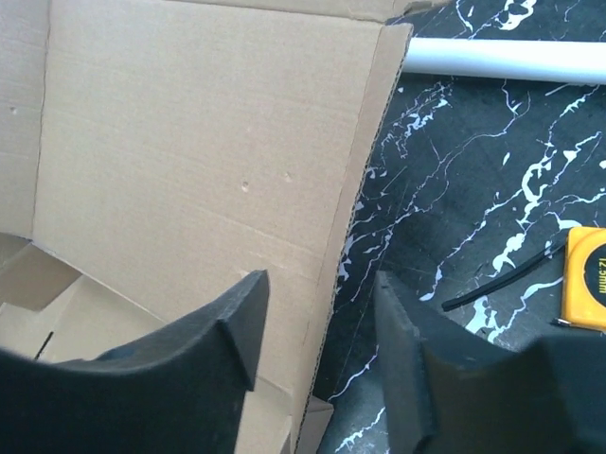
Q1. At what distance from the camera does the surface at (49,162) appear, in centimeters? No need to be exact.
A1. 31 centimeters

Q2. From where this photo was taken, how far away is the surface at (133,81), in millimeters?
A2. 254 millimeters

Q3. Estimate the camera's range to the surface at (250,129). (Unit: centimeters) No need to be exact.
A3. 21 centimeters

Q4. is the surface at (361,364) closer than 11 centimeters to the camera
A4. Nope

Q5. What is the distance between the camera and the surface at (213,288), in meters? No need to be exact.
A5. 0.23 meters

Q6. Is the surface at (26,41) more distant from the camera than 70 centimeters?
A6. Nope

